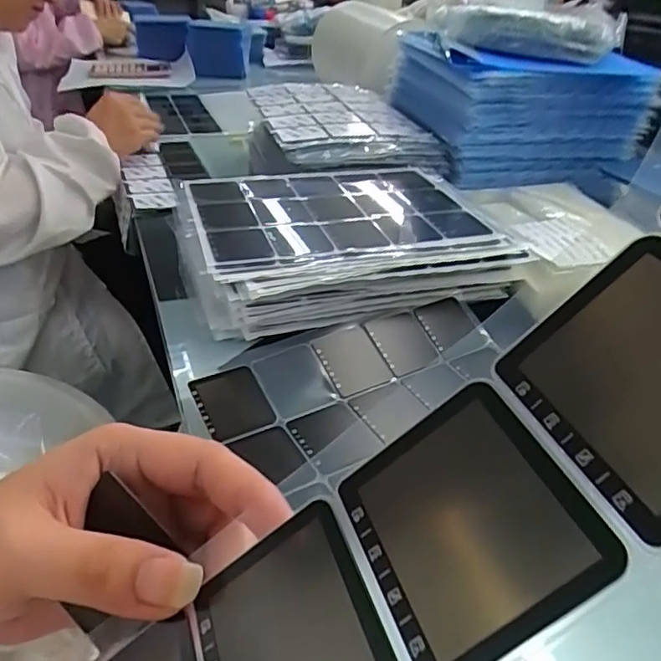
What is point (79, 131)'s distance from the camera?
700mm

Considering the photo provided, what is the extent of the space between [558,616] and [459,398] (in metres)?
0.054

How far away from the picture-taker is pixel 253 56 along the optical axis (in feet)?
4.860

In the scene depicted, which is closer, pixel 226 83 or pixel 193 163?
pixel 193 163

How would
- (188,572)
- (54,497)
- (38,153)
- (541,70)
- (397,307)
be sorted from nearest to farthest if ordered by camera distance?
1. (188,572)
2. (54,497)
3. (397,307)
4. (541,70)
5. (38,153)

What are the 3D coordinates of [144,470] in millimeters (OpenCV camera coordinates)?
(-62, 47, 188)

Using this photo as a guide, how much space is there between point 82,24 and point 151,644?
181.2 cm

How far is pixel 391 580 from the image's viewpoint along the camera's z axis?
0.133 m

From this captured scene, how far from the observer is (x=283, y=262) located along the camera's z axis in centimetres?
46.0

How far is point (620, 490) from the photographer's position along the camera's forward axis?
0.373 feet

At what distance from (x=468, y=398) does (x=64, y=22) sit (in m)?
1.741

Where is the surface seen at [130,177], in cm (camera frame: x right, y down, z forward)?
(-28.0, -21.4, 79.3)

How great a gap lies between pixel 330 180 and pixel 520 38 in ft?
0.875

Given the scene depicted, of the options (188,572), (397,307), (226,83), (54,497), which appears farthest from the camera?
(226,83)

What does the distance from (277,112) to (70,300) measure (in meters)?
0.432

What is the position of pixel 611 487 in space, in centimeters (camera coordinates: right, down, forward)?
(5.7, 3.2, 11.5)

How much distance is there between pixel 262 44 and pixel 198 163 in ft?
2.493

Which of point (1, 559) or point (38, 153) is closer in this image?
point (1, 559)

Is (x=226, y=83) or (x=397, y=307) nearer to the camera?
(x=397, y=307)

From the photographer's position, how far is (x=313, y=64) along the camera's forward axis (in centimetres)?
141.4

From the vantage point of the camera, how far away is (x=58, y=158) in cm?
69.8

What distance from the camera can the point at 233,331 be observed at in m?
0.477

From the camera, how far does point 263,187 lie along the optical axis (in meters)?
0.610
